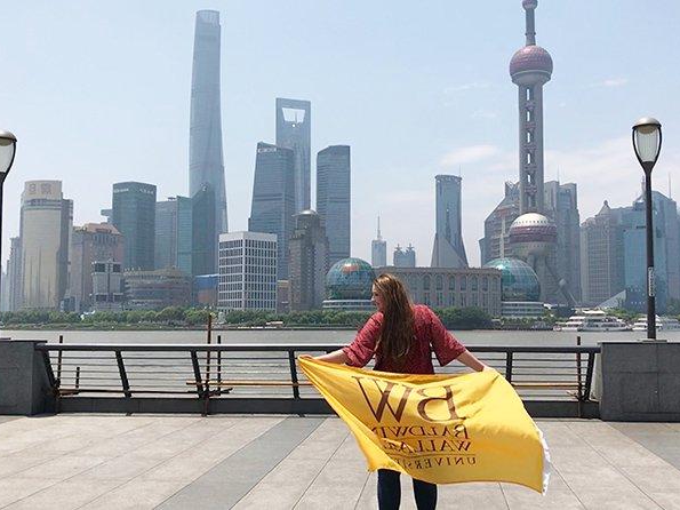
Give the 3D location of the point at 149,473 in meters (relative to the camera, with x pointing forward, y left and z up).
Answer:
(8.43, 2.23, -2.56)

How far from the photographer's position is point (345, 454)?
373 inches

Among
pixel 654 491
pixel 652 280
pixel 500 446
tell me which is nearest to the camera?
pixel 500 446

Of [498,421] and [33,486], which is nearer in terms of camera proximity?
[498,421]

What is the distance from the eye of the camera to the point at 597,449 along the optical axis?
9642 mm

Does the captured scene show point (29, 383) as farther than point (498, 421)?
Yes

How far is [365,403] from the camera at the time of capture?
5403mm

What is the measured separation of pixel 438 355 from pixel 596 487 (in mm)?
3408

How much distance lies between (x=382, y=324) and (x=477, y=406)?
0.94 meters

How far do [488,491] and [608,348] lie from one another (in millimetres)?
5525

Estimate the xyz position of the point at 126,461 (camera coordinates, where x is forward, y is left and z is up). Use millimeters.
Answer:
(9122, 2696, -2608)

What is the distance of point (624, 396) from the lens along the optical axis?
12026mm

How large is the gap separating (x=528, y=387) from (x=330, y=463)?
4.71 meters

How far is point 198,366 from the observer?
1322 cm

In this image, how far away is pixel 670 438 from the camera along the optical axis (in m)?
10.4

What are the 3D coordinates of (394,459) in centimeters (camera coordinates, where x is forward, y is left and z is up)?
(516, -40, -148)

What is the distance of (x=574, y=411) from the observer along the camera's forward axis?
12.6m

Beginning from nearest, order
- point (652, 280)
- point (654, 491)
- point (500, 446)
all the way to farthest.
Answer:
point (500, 446) → point (654, 491) → point (652, 280)

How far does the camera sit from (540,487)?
16.6ft

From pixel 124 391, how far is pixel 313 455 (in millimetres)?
5515

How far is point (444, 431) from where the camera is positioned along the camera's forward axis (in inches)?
203

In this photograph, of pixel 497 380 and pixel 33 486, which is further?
pixel 33 486

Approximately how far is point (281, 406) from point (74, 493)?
235 inches
